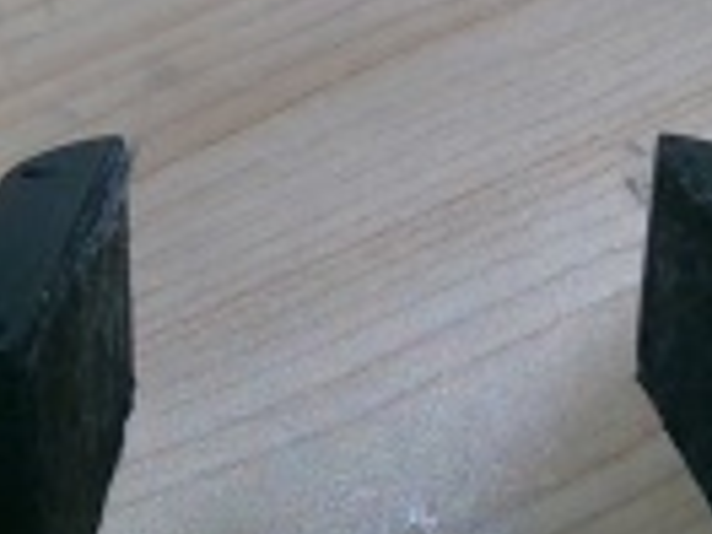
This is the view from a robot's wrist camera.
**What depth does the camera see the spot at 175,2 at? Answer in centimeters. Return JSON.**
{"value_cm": 18.4}

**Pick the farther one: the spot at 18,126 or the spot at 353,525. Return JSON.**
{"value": "spot at 18,126"}

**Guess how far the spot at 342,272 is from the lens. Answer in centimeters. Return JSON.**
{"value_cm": 16.1}

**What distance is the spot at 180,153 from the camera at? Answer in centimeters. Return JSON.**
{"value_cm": 17.1}

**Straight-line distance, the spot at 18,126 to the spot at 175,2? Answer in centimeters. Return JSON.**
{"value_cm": 3.3}

